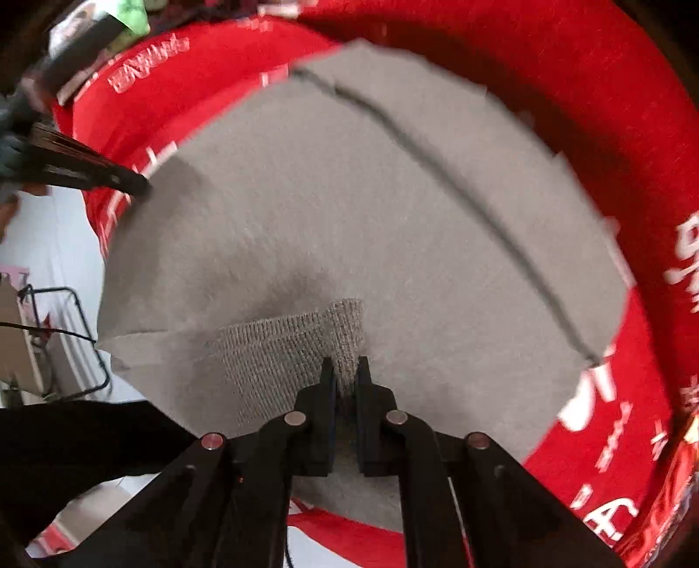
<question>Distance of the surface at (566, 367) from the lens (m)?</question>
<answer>Somewhere near 0.174 m.</answer>
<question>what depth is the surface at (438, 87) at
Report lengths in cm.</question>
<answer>It's roughly 24.5 cm from the lens.</answer>
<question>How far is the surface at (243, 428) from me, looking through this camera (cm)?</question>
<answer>Estimated at 14.5 cm.</answer>
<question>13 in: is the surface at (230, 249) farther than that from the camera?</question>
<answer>No</answer>
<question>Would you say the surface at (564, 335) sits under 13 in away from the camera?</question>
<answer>Yes</answer>
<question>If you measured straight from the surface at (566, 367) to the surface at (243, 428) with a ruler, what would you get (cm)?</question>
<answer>My estimate is 26.4 cm.</answer>
